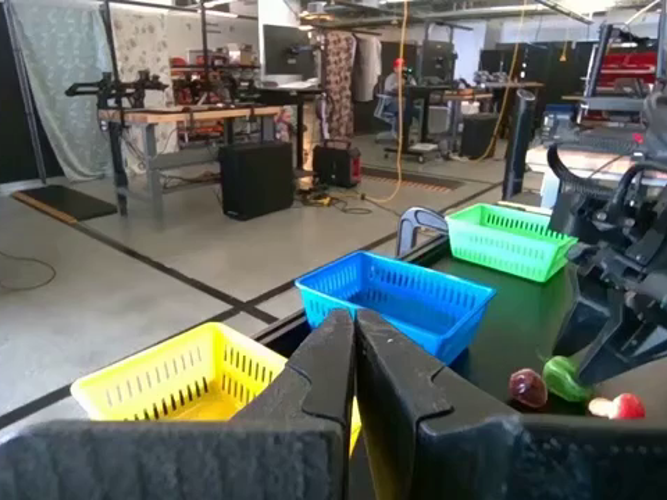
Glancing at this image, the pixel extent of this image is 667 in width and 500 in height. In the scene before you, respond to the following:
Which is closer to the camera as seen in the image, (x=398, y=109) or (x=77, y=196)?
(x=77, y=196)

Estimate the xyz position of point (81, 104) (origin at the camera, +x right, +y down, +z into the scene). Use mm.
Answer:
(-2503, -1441, 4347)

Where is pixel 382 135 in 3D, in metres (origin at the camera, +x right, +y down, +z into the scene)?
(0.635, -1.488, 5.891)

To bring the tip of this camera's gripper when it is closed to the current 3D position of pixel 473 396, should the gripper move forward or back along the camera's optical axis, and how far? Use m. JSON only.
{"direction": "back", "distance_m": 0.044}

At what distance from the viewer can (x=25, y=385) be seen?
1675 millimetres

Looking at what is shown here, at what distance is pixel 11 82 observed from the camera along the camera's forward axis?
4010 mm

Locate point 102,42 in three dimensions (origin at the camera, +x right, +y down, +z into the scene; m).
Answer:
(-2.271, -2.039, 4.308)

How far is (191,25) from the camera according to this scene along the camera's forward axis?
4.611m

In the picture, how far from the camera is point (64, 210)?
12.264 ft

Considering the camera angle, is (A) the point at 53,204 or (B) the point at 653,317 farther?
(A) the point at 53,204

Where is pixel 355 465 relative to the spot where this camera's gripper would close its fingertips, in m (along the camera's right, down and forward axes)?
(0.008, 0.119, 0.177)

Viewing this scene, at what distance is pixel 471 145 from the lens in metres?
5.618

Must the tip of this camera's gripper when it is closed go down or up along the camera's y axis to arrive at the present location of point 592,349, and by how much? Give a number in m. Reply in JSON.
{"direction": "down", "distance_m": 0.054}

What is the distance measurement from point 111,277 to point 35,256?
27.99 inches

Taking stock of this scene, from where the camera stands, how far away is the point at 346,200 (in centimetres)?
423.1

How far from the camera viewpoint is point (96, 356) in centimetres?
187.4

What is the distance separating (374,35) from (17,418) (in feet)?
16.565

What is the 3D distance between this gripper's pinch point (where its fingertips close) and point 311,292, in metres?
0.301

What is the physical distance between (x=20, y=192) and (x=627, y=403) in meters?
5.213

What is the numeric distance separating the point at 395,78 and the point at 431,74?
16.05 inches

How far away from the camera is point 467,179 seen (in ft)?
16.318

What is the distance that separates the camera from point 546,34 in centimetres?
488.1

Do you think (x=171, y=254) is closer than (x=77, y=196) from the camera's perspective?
Yes

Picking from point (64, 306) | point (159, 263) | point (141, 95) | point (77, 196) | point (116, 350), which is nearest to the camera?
point (116, 350)

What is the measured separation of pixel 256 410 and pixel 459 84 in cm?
570.1

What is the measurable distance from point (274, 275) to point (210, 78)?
7.648 ft

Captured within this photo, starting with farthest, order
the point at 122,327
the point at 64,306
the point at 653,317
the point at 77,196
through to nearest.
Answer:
the point at 77,196 > the point at 64,306 > the point at 122,327 > the point at 653,317
